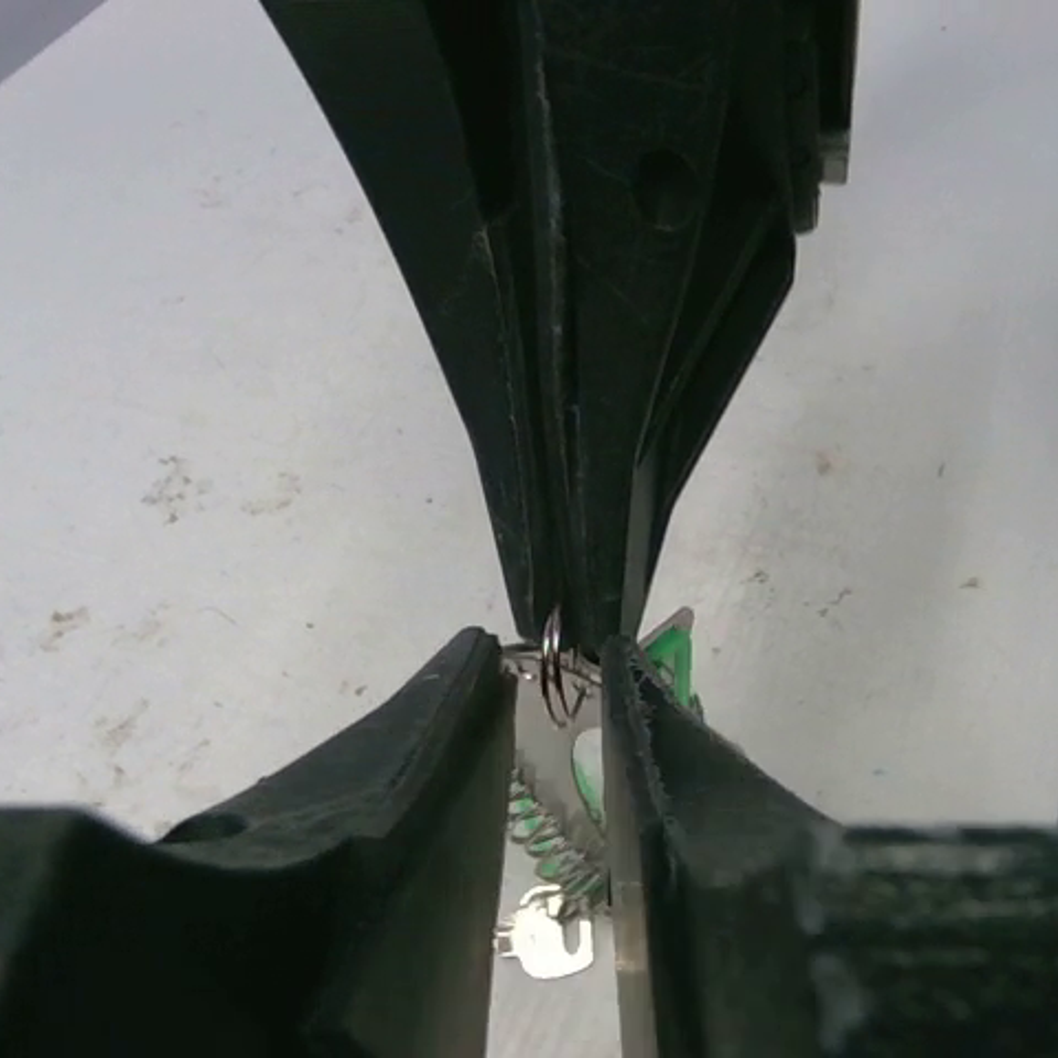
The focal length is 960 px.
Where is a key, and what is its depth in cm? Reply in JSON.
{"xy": [530, 935], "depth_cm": 26.8}
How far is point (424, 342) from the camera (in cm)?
43.2
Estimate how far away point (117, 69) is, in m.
0.628
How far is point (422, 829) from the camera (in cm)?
8.8
